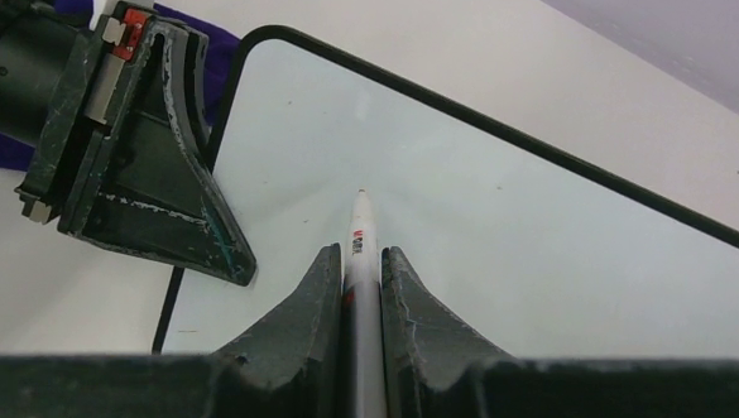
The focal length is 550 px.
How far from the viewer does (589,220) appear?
8.46 inches

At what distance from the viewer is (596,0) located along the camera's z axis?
561 millimetres

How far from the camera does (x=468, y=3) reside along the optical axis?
55.5 centimetres

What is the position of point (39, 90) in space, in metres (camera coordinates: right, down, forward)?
(-0.128, -0.046, 0.210)

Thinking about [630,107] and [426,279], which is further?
[630,107]

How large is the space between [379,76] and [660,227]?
0.406ft

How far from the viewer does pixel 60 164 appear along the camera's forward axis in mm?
206

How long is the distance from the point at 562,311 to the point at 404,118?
105 millimetres

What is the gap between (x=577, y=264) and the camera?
0.222 meters

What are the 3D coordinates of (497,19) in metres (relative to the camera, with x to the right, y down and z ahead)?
(0.131, -0.194, 0.552)

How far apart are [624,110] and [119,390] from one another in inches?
22.18

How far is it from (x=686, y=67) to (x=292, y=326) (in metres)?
0.605

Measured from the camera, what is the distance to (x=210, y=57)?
1.408 ft

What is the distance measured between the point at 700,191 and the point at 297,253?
1.332 ft

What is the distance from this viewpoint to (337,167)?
238 millimetres

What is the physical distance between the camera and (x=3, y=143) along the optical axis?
36.8cm

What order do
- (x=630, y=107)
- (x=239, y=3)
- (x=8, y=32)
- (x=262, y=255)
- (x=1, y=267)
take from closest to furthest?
1. (x=8, y=32)
2. (x=262, y=255)
3. (x=1, y=267)
4. (x=239, y=3)
5. (x=630, y=107)

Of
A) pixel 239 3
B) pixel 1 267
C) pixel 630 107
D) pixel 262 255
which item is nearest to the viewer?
pixel 262 255

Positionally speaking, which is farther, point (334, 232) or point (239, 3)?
point (239, 3)

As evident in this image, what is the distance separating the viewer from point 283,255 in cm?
26.2

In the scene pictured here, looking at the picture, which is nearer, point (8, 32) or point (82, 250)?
point (8, 32)

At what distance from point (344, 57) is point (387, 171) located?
5.0 centimetres

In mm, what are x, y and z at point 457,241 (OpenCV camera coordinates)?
(38, 14, 234)
